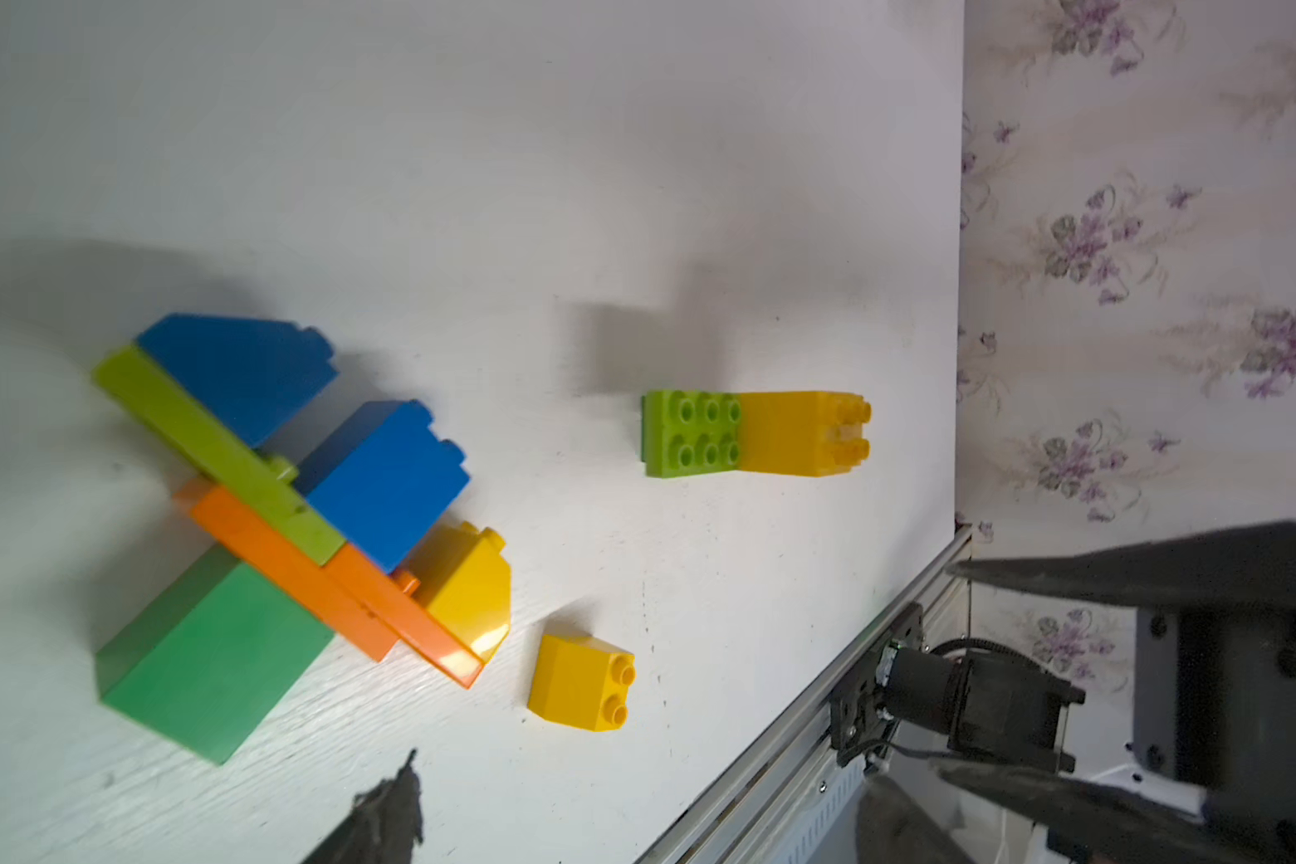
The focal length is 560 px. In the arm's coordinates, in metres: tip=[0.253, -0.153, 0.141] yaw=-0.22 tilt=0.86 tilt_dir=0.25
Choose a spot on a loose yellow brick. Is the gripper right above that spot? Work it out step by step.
Loose yellow brick: at (582, 680)
Spot straight below the gripper: (390, 642)
Offset right in the image ≈ 0.084 m
Offset up in the image ≈ -0.043 m
Image right, in the arm's axes = (cos(yaw), sin(yaw)) = (cos(-0.22), sin(-0.22)) = (0.976, -0.218)
Image up, in the arm's axes = (-sin(yaw), cos(yaw)) = (0.218, 0.976)
Move = offset right × image right + offset up × image up = 0.084 × (0.976, -0.218) + (-0.043) × (0.218, 0.976) = (0.073, -0.060) m
Goal = tip + move = (0.253, -0.153) + (0.073, -0.060) = (0.326, -0.213) m
Length of the move = √(0.073² + (-0.060)²) = 0.094 m
Lined up (within 0.02 m)? 0.094 ≥ 0.02, so no
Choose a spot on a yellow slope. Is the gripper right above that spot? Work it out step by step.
Yellow slope: at (467, 592)
Spot straight below the gripper: (390, 642)
Offset right in the image ≈ 0.026 m
Offset up in the image ≈ 0.009 m
Image right, in the arm's axes = (cos(yaw), sin(yaw)) = (cos(-0.22), sin(-0.22)) = (0.976, -0.218)
Image up, in the arm's axes = (-sin(yaw), cos(yaw)) = (0.218, 0.976)
Move = offset right × image right + offset up × image up = 0.026 × (0.976, -0.218) + 0.009 × (0.218, 0.976) = (0.027, 0.003) m
Goal = tip + move = (0.253, -0.153) + (0.027, 0.003) = (0.280, -0.150) m
Length of the move = √(0.027² + 0.003²) = 0.027 m
Lined up (within 0.02 m)? 0.027 ≥ 0.02, so no
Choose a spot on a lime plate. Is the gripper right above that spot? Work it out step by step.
Lime plate: at (691, 430)
Spot straight below the gripper: (390, 642)
Offset right in the image ≈ 0.110 m
Offset up in the image ≈ 0.057 m
Image right, in the arm's axes = (cos(yaw), sin(yaw)) = (cos(-0.22), sin(-0.22)) = (0.976, -0.218)
Image up, in the arm's axes = (-sin(yaw), cos(yaw)) = (0.218, 0.976)
Move = offset right × image right + offset up × image up = 0.110 × (0.976, -0.218) + 0.057 × (0.218, 0.976) = (0.120, 0.032) m
Goal = tip + move = (0.253, -0.153) + (0.120, 0.032) = (0.373, -0.121) m
Length of the move = √(0.120² + 0.032²) = 0.124 m
Lined up (within 0.02 m)? 0.124 ≥ 0.02, so no
